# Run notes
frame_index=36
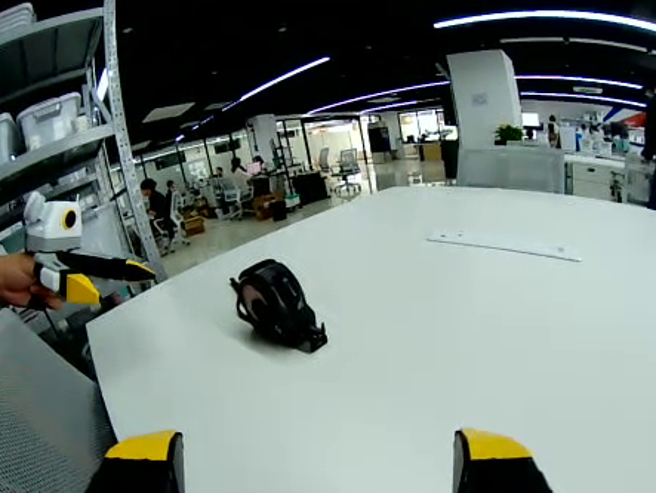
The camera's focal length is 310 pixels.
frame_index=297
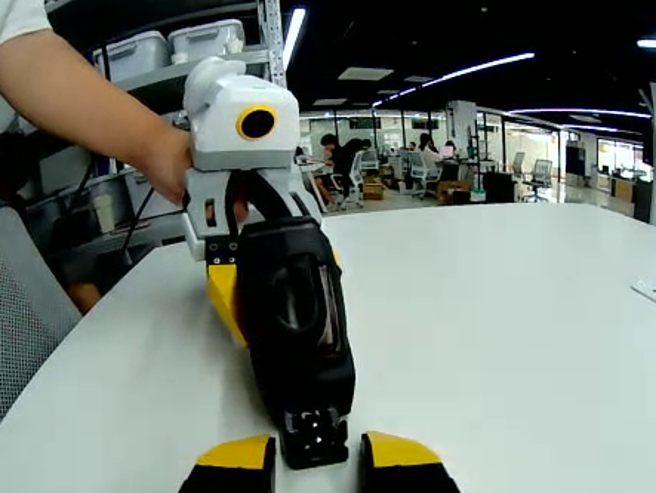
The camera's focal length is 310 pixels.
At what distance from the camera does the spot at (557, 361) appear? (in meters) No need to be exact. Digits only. 0.14
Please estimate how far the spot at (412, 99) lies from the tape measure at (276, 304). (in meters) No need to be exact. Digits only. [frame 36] 5.76
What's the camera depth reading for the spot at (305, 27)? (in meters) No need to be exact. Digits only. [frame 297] 3.26
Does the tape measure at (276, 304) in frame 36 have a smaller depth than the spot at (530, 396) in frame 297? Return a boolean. false
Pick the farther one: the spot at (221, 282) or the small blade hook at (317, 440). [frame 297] spot at (221, 282)
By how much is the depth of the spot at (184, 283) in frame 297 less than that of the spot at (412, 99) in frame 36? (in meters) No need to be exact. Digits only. 4.80
